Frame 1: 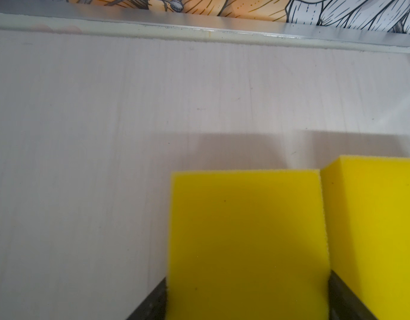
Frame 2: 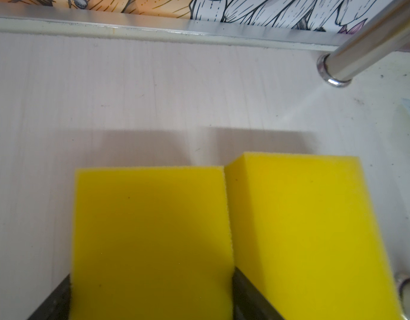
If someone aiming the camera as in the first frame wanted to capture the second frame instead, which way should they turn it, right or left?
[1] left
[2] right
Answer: 2
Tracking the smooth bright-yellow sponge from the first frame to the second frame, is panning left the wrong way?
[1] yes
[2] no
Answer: 2
